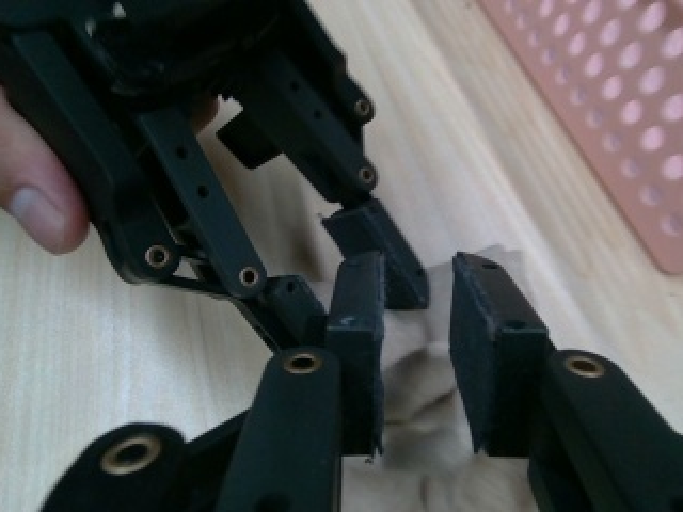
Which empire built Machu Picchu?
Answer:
The Inca Empire
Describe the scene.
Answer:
Black gripper jaws at the bottom of the view reach toward a crumpled beige cloth on a light wood-grain surface. Another black gripper comes in from the upper left, with part of a person's hand beside it. A pink item full of holes sits at the upper right.
Work out how far the point at pixel (x=421, y=406) is from the camera's viewpoint.
Answer:
The camera is 14 cm from the point at pixel (x=421, y=406).
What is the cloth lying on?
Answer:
The cloth is lying on a light wood-grain surface.
please estimate depth for pixel (x=523, y=50)
Answer:
The camera is 24 cm from pixel (x=523, y=50).
What depth does the camera see pixel (x=434, y=22) at?
Answer:
Around 27 cm.
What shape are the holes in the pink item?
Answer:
The holes are round to oval.
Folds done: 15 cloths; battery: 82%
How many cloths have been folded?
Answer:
15 cloths have been folded.
